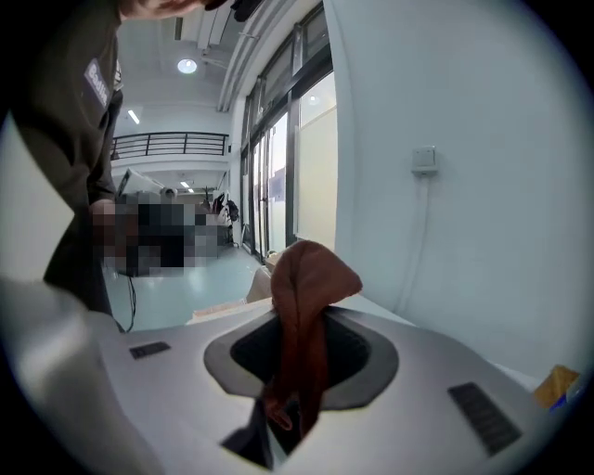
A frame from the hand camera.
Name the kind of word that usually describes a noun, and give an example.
It is an adjective, such as "gentle".
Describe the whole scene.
A pale grey surface with a dark-rimmed opening fills the foreground, and a reddish-brown piece of fabric sticks up in front of the opening. A person in dark clothing stands on the left, and part of the view near them is pixelated. Behind them is a bright indoor space with a pale floor, tall dark-framed windows and a railing higher up.
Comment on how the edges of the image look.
The corners fade to black and straight lines bend, as with a fisheye lens.
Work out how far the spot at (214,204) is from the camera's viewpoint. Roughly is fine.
Depth: 10 ft.
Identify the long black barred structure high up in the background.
A railing
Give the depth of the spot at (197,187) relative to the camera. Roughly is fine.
12 ft from the camera.
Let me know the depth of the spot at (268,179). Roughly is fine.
That's 6 ft.
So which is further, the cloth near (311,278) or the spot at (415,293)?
the spot at (415,293)
